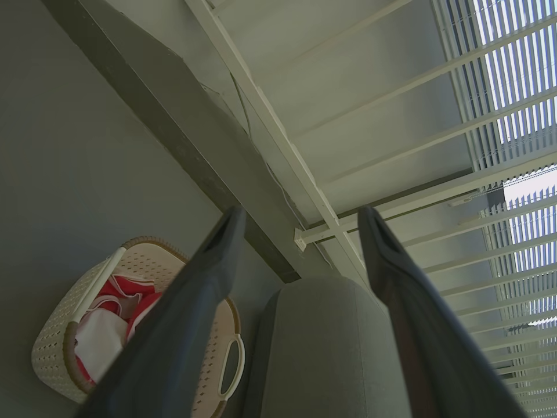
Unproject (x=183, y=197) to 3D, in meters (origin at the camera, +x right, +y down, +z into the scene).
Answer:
(-0.250, -0.031, 0.749)

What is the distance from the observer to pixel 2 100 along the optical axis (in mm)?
450

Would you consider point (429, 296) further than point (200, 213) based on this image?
No

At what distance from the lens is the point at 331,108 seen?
1008 mm

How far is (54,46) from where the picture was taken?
0.56m

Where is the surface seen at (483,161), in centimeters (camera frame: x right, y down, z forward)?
(67.8, -15.7, 89.0)

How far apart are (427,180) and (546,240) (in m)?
0.46

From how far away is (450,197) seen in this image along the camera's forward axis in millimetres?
908

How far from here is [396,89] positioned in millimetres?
724

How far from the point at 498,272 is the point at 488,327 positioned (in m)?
0.33

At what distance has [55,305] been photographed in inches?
16.96

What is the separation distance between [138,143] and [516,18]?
3.231ft

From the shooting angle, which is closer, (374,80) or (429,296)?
(429,296)

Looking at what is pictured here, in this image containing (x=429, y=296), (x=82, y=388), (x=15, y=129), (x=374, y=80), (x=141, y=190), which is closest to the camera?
(x=429, y=296)

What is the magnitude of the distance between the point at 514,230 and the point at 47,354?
1312mm

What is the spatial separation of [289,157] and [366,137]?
0.36 meters

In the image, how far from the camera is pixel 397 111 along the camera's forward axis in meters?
0.97

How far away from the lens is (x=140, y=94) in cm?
66.6

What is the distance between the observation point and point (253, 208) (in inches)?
35.40

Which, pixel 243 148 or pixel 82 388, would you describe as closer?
pixel 82 388

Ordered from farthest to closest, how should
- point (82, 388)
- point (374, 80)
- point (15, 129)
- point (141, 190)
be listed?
point (374, 80)
point (141, 190)
point (15, 129)
point (82, 388)

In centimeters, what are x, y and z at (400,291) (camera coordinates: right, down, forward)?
(3.1, 2.1, 7.1)

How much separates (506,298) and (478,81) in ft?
3.16
